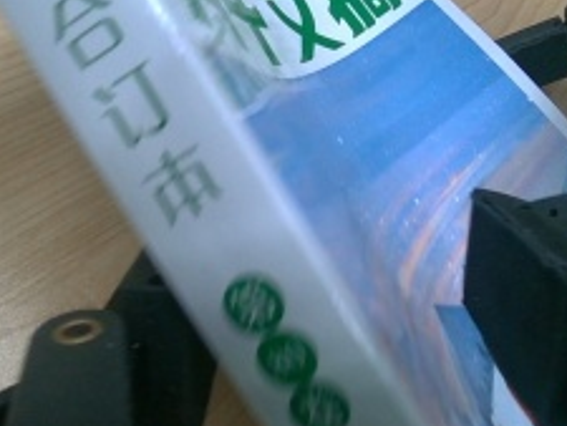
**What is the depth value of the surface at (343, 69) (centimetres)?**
17 cm.

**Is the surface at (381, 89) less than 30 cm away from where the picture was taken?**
Yes.

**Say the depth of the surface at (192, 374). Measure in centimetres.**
8 cm.

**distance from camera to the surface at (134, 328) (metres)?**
0.07 m.

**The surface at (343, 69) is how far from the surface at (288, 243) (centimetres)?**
12 cm.

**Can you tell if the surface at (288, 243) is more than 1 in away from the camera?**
Yes.

